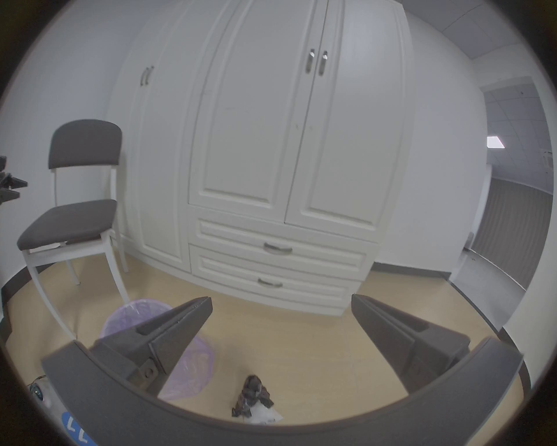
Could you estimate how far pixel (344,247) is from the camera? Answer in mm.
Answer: 542 mm
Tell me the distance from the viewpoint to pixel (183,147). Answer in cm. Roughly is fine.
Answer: 49 cm
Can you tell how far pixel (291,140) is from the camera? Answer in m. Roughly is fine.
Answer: 0.46 m
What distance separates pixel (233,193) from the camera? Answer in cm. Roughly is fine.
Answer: 53 cm
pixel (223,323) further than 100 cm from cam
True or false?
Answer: false
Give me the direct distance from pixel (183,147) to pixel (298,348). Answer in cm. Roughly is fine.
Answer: 92 cm
